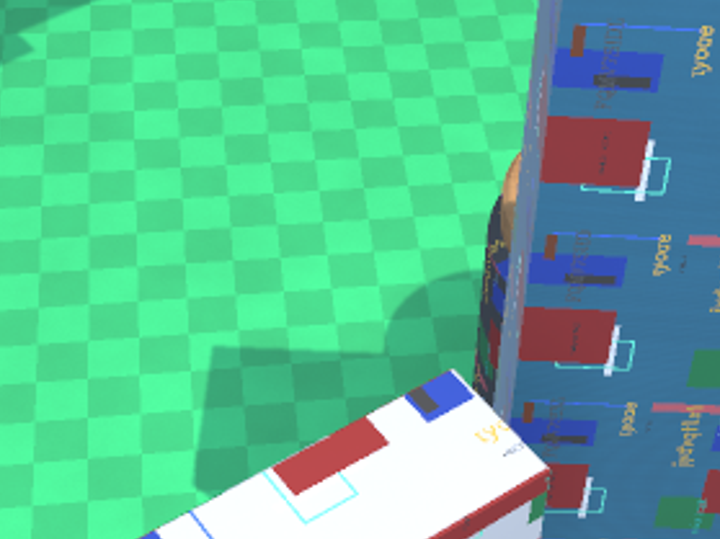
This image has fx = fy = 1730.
camera to pixel [32, 455] distance pls
A rough figure will do.
0.63 metres
What's the 3D distance pixel [76, 292] to pixel [486, 186]? A rough figure will do.
0.17 metres
how about pixel [507, 37], is it farther than 1 metre from the camera
No
For this image, is pixel [594, 199] less than 0.29 metres away from the camera?
No
Depth estimate for pixel [76, 292], please. A rough figure will do.
0.68 metres
how far is it pixel [594, 199] to pixel [32, 455]
A rough figure will do.
0.29 metres
Guess how far pixel [143, 408] is from the lens. A rough figure will do.
0.64 metres
I need the actual distance from pixel [473, 261] to pixel [143, 408], not the on-screen one. A rough figure will do.
0.15 metres
